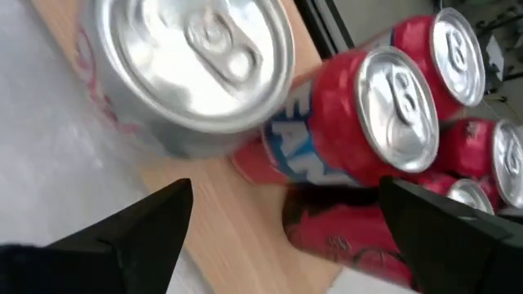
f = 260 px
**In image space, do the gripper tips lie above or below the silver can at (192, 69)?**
below

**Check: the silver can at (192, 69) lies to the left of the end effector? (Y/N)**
Y

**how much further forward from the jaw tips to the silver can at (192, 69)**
1.6 cm

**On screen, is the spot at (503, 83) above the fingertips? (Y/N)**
Y

